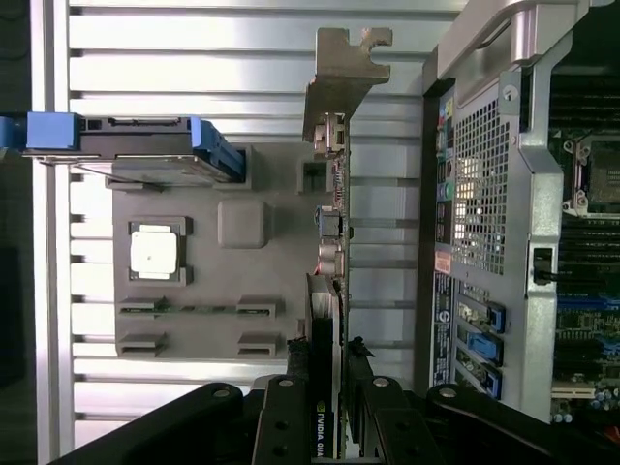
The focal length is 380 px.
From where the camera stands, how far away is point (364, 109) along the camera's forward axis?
365mm

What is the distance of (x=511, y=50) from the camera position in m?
0.212

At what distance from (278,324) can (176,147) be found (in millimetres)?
211

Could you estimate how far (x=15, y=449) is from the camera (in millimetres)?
1234

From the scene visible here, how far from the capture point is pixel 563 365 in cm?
35.4

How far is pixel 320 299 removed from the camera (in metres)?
0.141

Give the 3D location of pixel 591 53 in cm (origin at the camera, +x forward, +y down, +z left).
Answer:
(29.9, -14.5, -22.4)

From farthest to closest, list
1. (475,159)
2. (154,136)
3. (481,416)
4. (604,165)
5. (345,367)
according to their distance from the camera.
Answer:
(604,165) → (475,159) → (154,136) → (345,367) → (481,416)

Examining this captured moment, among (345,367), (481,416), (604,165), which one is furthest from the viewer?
(604,165)

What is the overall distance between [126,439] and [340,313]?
0.256ft

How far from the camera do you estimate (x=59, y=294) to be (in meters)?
0.376

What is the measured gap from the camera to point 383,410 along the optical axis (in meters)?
0.091

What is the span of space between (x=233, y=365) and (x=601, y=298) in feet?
1.162

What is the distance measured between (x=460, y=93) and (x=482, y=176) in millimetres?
84

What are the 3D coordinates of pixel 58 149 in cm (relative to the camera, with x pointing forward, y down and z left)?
(21.2, -4.9, 14.1)

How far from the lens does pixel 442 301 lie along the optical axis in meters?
0.356

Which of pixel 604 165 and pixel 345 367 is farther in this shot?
pixel 604 165

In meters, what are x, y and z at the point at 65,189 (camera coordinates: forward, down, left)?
(0.372, -0.047, 0.240)

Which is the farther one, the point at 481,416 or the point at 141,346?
the point at 141,346

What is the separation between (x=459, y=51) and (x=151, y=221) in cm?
29.2

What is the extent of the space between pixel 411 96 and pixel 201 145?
0.237m

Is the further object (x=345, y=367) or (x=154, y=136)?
(x=154, y=136)

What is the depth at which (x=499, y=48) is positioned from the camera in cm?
22.7
